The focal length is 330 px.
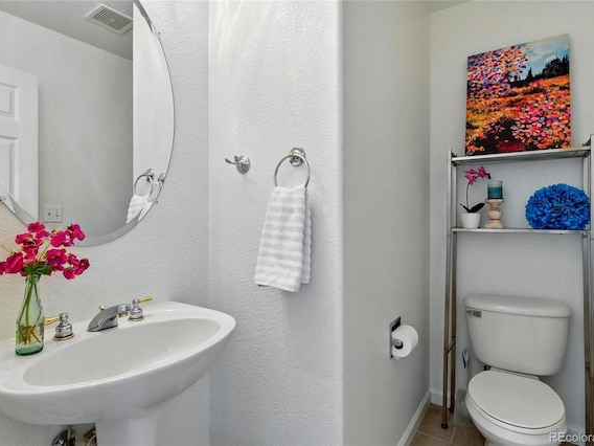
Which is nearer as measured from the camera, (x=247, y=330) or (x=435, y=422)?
(x=247, y=330)

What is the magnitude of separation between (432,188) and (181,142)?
152 cm

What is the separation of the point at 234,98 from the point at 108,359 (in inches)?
39.6

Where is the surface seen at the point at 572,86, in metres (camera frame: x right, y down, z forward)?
(1.39, -0.69, 1.75)

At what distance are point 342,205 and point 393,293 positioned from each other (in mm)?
645

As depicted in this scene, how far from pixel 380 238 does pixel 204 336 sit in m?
0.78

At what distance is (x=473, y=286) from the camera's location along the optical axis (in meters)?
1.97

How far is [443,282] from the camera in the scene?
2053 millimetres

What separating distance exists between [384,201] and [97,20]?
4.01ft

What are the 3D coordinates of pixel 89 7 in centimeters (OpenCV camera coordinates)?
(-66, -68, 103)

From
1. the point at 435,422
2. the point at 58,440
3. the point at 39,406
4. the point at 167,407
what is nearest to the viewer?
the point at 39,406

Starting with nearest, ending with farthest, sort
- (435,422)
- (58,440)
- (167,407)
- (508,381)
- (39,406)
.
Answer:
(39,406)
(58,440)
(167,407)
(508,381)
(435,422)

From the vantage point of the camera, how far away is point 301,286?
114 cm

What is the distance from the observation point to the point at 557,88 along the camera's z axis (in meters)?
1.73

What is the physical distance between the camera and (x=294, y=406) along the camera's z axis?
3.80ft

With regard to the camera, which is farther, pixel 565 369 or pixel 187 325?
pixel 565 369

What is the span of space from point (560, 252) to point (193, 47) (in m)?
2.02

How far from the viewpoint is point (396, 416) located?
61.6 inches

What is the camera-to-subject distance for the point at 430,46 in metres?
2.11

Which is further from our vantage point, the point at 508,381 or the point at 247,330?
the point at 508,381

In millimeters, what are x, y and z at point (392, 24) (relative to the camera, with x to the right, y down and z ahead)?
(427, -892, 1517)

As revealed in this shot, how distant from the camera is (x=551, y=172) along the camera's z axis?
1788mm

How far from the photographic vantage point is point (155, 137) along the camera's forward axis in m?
1.20
